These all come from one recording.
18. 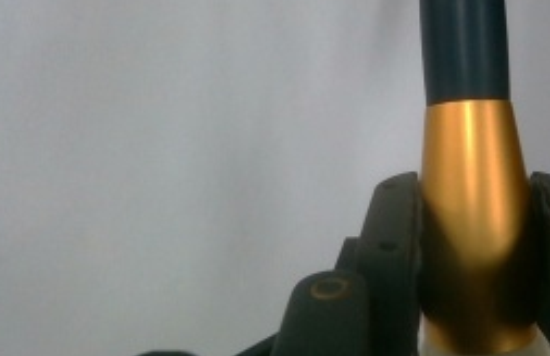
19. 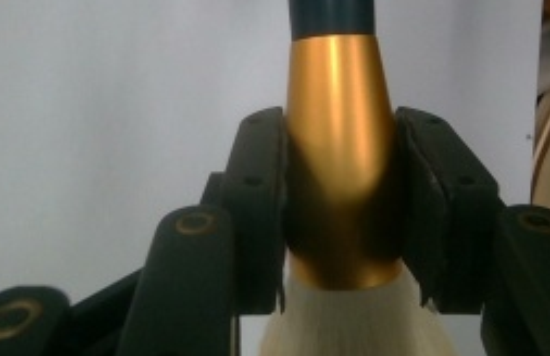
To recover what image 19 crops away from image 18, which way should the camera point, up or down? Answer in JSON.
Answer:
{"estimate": "up"}
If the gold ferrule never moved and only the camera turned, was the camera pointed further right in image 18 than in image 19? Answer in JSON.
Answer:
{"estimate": "no"}
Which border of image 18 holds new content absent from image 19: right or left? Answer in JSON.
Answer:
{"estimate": "left"}
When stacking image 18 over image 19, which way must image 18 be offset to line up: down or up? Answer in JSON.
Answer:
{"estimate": "up"}
